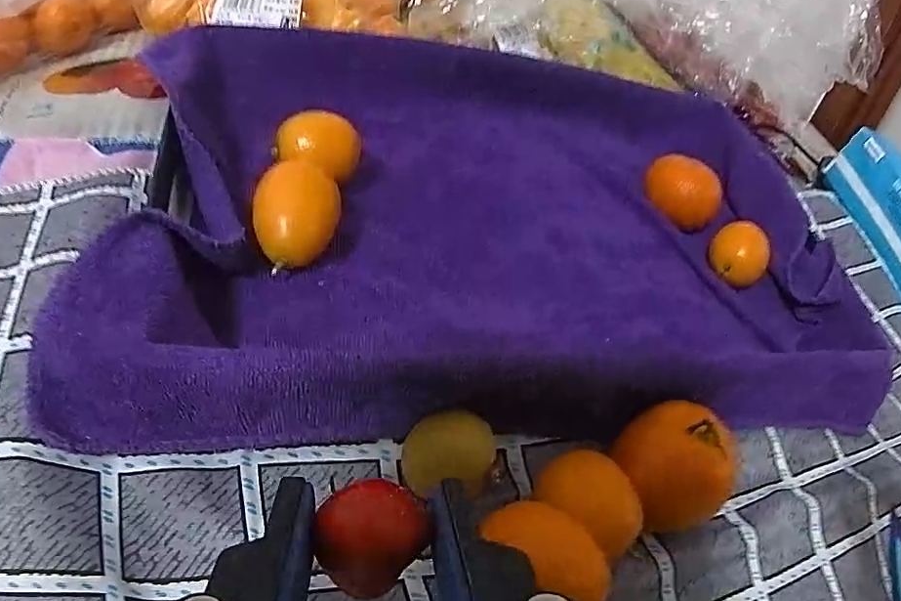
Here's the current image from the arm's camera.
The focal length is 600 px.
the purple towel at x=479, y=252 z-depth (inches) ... 9
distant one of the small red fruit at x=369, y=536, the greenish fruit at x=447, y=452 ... greenish fruit
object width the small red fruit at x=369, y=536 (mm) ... 21
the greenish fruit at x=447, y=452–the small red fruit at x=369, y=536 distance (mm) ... 58
